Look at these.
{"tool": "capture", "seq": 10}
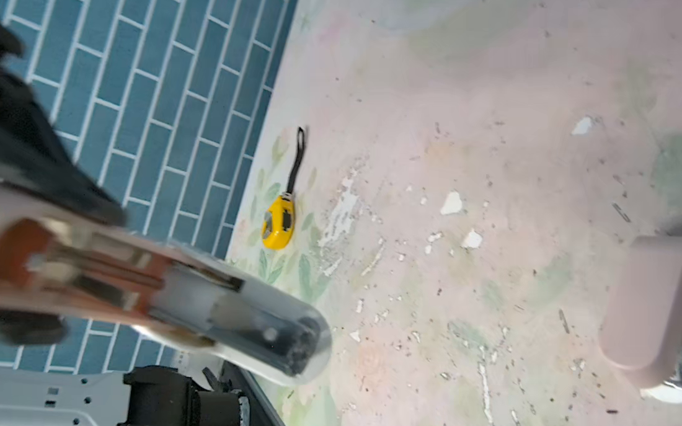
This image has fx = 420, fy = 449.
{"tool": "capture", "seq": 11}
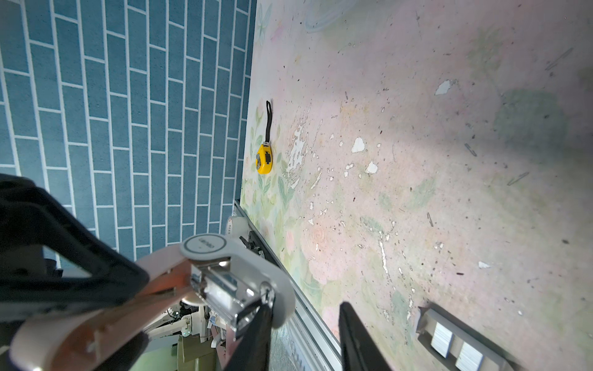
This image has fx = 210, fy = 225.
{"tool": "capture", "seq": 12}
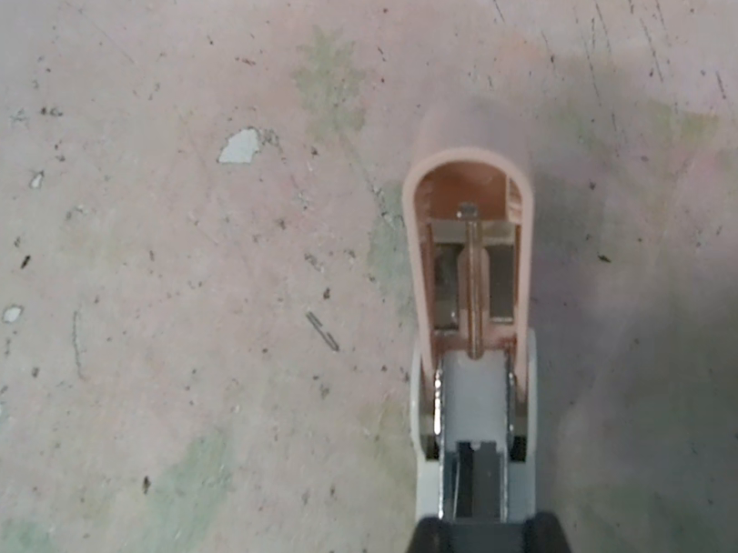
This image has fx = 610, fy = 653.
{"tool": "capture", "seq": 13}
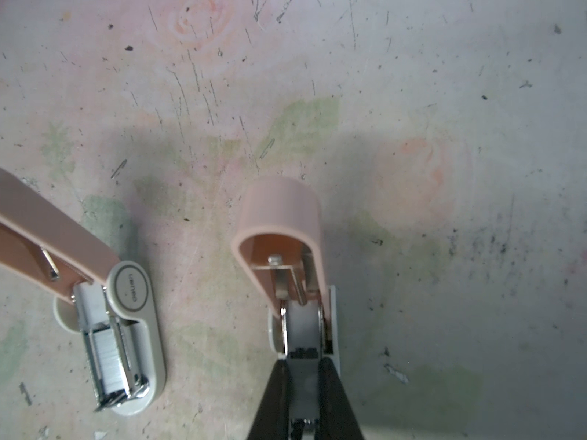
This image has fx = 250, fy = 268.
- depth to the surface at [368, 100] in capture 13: 13.3 centimeters.
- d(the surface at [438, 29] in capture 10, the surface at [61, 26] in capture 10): 55.6 centimeters.
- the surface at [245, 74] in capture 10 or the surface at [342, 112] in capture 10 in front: The surface at [342, 112] in capture 10.
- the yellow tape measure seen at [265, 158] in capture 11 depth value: 47.0 centimeters.
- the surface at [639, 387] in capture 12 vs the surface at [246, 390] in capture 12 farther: The surface at [246, 390] in capture 12.
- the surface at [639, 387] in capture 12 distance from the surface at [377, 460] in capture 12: 6.7 centimeters.
